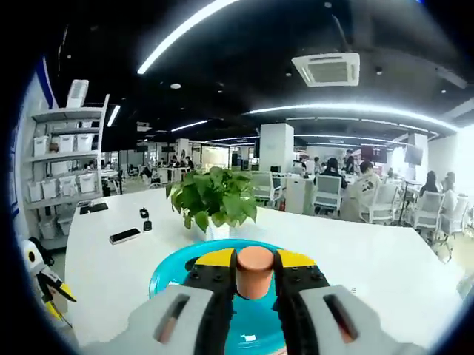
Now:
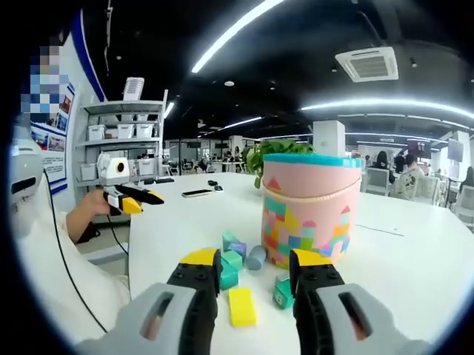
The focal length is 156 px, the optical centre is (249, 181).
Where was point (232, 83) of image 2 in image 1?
[179, 86]
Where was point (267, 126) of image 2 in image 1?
[214, 129]
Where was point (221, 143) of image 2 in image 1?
[168, 147]
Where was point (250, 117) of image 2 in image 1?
[196, 121]
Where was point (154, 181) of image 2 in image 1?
[88, 210]
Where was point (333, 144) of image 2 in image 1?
[280, 147]
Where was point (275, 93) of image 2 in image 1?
[223, 96]
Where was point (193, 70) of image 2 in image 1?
[139, 71]
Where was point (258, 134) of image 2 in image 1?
[205, 137]
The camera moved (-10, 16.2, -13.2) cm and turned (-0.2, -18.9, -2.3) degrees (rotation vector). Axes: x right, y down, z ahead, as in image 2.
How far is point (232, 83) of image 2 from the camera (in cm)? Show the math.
Same point in image 1: (179, 86)
Lens distortion: too large to triangulate
Depth by eye ≈ 299.5 cm
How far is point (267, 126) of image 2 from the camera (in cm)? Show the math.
Same point in image 1: (214, 129)
Lens distortion: small
Without the rotation = (214, 129) rotated by (0.2, 18.9, 2.3) degrees = (268, 129)
Parallax in y = 129 - 126 = 3 px, too small to triangulate
Depth by eye ≈ 578.2 cm
